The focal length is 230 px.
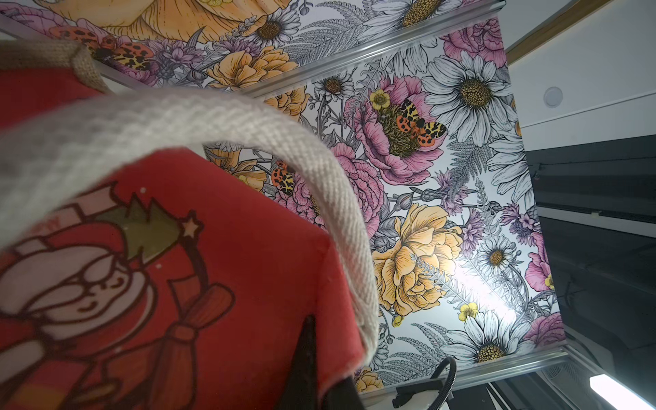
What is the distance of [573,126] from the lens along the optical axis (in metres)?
1.706

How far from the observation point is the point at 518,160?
741mm

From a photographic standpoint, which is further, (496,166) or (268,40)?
(496,166)

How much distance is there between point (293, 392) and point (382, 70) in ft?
2.675

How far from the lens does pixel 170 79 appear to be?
0.547m

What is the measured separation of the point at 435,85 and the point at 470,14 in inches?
7.92

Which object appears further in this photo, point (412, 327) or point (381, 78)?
point (412, 327)

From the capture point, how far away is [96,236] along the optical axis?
0.290 feet

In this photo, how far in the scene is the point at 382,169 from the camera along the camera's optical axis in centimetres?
75.3

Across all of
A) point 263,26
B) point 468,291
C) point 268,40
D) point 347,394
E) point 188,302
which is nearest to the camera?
point 347,394

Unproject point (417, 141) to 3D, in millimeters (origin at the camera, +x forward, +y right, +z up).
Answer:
(743, 310, 174)

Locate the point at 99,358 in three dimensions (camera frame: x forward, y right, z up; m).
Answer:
(0.074, -0.072, -0.048)

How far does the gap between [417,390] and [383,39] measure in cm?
81.2

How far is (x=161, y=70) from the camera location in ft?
1.669

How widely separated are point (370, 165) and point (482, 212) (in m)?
0.401

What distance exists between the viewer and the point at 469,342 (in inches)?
31.26

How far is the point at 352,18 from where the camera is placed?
562mm

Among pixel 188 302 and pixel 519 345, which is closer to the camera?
pixel 188 302

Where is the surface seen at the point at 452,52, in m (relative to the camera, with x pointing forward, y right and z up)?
(0.715, 0.408, 0.426)

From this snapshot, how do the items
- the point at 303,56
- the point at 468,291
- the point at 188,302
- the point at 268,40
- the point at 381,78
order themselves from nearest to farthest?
the point at 188,302, the point at 268,40, the point at 303,56, the point at 381,78, the point at 468,291

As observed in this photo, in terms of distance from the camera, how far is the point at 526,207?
754 millimetres

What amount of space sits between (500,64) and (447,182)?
372mm

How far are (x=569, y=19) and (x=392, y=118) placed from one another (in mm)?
1736
